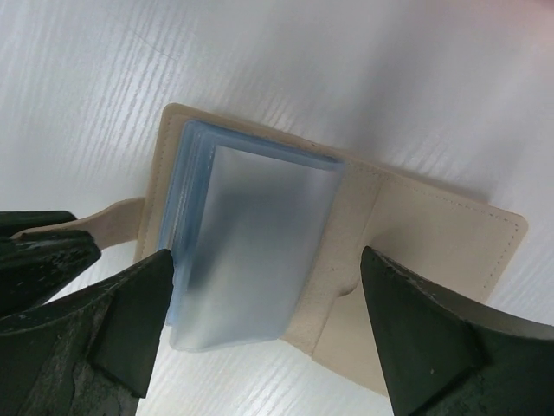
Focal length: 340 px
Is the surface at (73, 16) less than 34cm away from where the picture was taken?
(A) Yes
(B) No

A

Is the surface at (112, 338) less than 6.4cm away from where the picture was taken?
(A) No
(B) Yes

A

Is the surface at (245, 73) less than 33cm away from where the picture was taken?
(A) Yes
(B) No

A

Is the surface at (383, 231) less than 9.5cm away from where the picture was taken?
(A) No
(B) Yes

A

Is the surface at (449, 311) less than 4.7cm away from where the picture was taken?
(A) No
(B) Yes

A

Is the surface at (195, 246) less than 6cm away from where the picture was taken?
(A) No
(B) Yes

A

